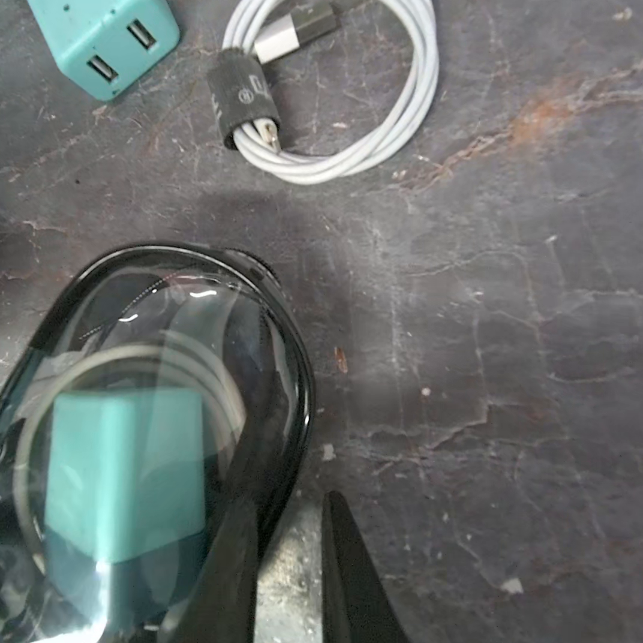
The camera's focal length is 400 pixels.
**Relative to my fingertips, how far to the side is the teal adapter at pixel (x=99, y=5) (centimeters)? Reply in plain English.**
The TCP must translate sideways to align with the teal adapter at pixel (x=99, y=5), by 6 cm left.

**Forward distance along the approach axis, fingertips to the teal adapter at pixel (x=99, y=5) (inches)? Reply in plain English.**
The along-axis distance from the fingertips to the teal adapter at pixel (x=99, y=5) works out to 4 in.

